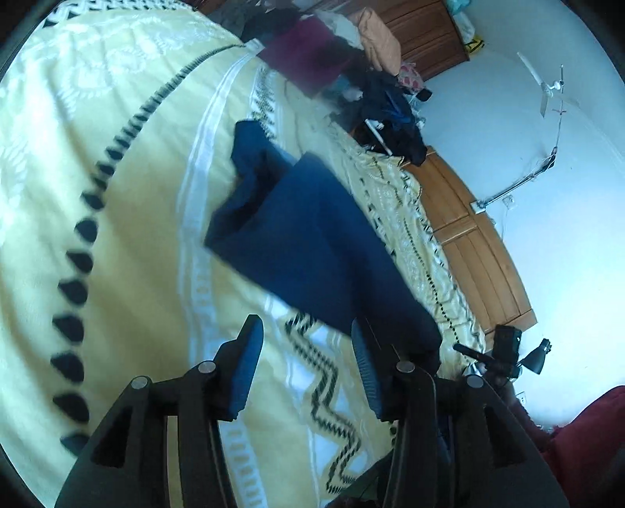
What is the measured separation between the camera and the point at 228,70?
1.448 feet

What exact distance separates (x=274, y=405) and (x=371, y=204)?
2.807ft

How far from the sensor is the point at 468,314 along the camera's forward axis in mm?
1019

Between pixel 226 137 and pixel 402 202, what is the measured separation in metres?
1.127

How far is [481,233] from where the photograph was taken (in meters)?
1.256

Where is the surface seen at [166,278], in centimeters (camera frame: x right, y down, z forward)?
(-9.6, 1.0, 14.1)

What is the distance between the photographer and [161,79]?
0.224 m

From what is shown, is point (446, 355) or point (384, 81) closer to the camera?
point (446, 355)

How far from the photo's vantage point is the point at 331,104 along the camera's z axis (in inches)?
58.69

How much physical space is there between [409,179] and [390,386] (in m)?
1.590

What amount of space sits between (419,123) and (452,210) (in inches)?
35.44

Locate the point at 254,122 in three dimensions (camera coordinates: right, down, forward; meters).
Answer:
(-0.097, -0.241, 0.360)

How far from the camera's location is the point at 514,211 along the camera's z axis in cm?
117.5

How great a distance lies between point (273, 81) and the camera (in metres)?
0.721

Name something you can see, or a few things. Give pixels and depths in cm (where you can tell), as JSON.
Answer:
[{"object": "navy garment", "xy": [312, 235]}, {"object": "wooden headboard", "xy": [473, 235], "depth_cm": 128.3}, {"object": "yellow patterned bedspread", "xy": [128, 187], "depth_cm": 14.2}]

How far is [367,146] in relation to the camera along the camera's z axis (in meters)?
1.602

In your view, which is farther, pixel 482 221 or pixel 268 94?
pixel 482 221

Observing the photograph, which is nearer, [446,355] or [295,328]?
[295,328]
